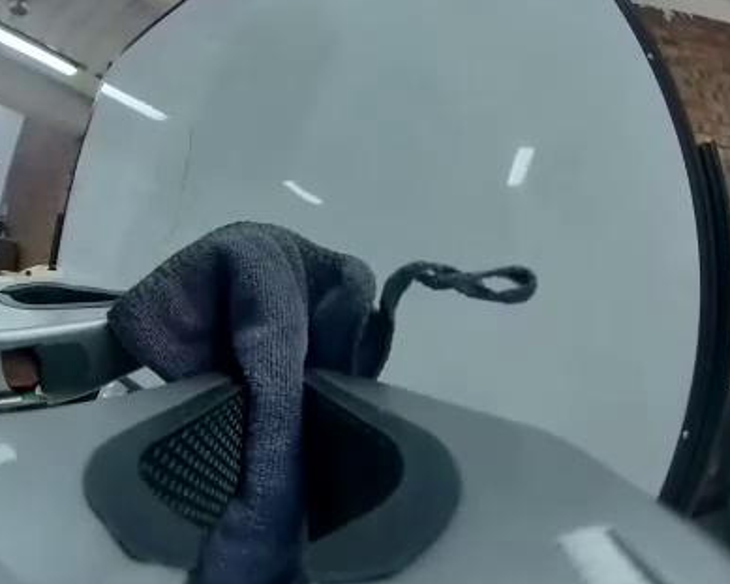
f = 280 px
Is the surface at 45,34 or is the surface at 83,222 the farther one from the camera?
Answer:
The surface at 45,34
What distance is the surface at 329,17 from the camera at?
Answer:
25.7 cm
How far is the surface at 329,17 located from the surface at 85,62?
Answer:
299.4 cm
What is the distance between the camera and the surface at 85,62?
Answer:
115.9 cm
